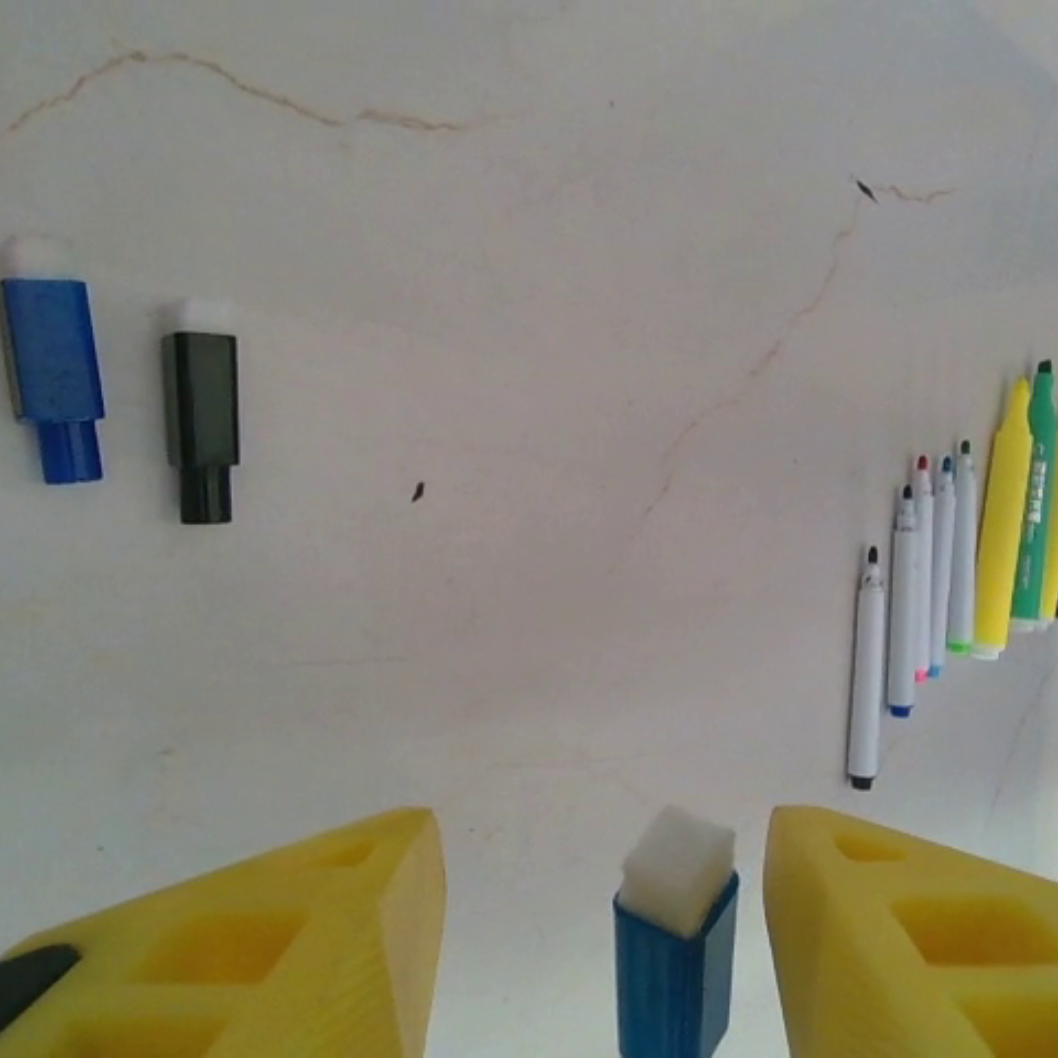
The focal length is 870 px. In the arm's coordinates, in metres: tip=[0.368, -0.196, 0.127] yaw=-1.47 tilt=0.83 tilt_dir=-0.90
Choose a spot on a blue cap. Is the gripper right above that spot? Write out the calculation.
Blue cap: at (673, 981)
Spot straight below the gripper: (604, 850)
Gap right in the picture ≈ 0.004 m
Gap up in the picture ≈ -0.012 m
Picture right, in the arm's axes = (cos(yaw), sin(yaw)) = (cos(-1.47), sin(-1.47)) = (0.101, -0.995)
Picture up, in the arm's axes = (-sin(yaw), cos(yaw)) = (0.995, 0.101)
Move = gap right * picture right + gap up * picture up = 0.004 * (0.101, -0.995) + (-0.012) * (0.995, 0.101) = (-0.012, -0.005) m
Target = tip + move = (0.368, -0.196) + (-0.012, -0.005) = (0.356, -0.201) m
Length of the move = sqrt((-0.012)^2 + (-0.005)^2) = 0.013 m
Lined up (within 0.02 m)? 0.013 < 0.02, so yes
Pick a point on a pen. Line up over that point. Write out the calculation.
Pen: at (869, 629)
Spot straight below the gripper: (604, 850)
Gap right in the picture ≈ 0.223 m
Gap up in the picture ≈ -0.012 m (measured in the arm's xy plane; from this camera angle, the point appears above the landing spot)
Picture right, in the arm's axes = (cos(yaw), sin(yaw)) = (cos(-1.47), sin(-1.47)) = (0.101, -0.995)
Picture up, in the arm's axes = (-sin(yaw), cos(yaw)) = (0.995, 0.101)
Move = gap right * picture right + gap up * picture up = 0.223 * (0.101, -0.995) + (-0.012) * (0.995, 0.101) = (0.011, -0.223) m
Target = tip + move = (0.368, -0.196) + (0.011, -0.223) = (0.379, -0.419) m
Length of the move = sqrt(0.011^2 + (-0.223)^2) = 0.223 m
Lined up already (within 0.02 m)? 0.223 >= 0.02, so no
